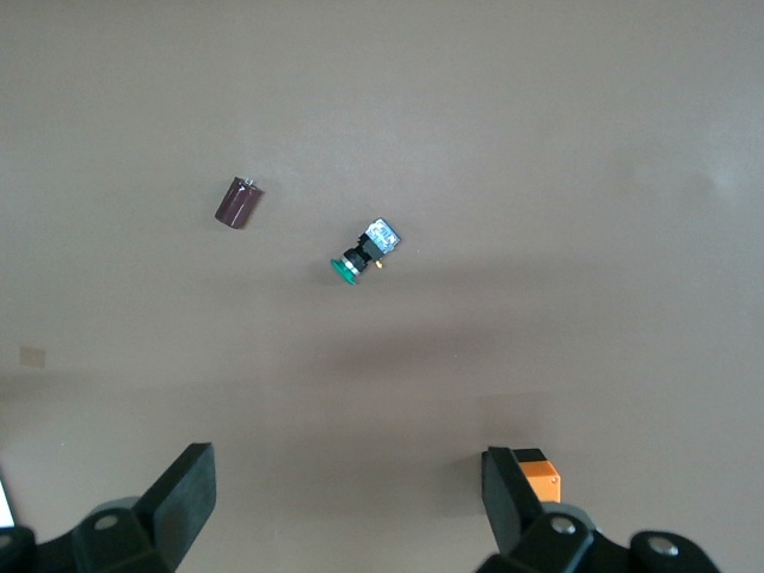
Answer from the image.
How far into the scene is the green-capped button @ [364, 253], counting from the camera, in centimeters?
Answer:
51.8 cm or so.
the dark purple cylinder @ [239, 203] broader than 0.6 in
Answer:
Yes.
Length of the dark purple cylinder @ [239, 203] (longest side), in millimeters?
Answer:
Probably 54 mm.
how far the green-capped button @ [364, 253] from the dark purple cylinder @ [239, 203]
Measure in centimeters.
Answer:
It comes to 14.8 cm.
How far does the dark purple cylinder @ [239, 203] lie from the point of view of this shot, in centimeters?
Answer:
It's 50.5 cm away.
